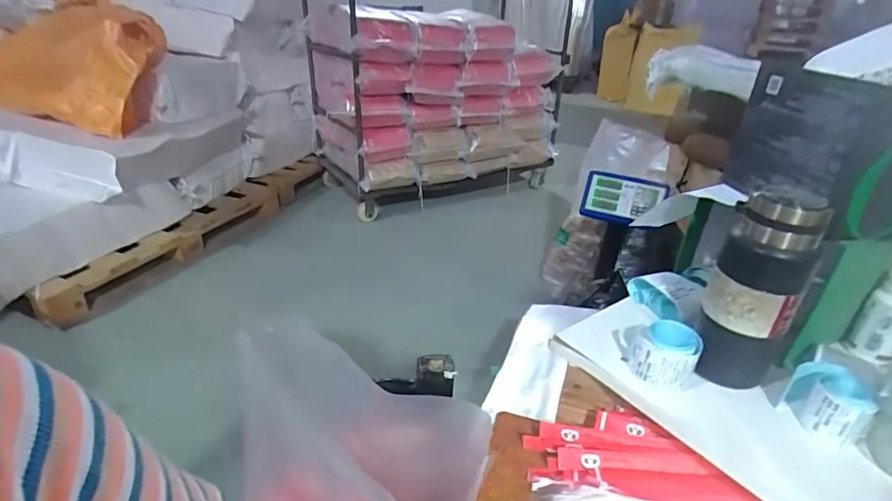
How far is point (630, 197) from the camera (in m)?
1.471
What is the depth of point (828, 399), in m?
0.460
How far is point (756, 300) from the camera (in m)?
0.468
